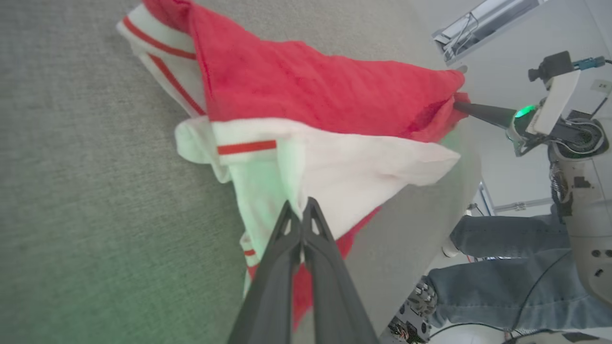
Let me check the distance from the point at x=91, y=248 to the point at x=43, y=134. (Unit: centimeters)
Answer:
4.8
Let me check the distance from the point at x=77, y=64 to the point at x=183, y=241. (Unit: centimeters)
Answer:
9.0
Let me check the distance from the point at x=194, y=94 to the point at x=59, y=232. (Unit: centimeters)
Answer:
7.8
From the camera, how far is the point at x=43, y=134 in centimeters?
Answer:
8.6
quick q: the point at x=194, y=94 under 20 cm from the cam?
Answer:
yes
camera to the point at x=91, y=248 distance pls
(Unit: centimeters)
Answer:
8.6
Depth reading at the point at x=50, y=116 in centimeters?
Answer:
8.8
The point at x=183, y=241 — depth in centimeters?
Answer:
10.4
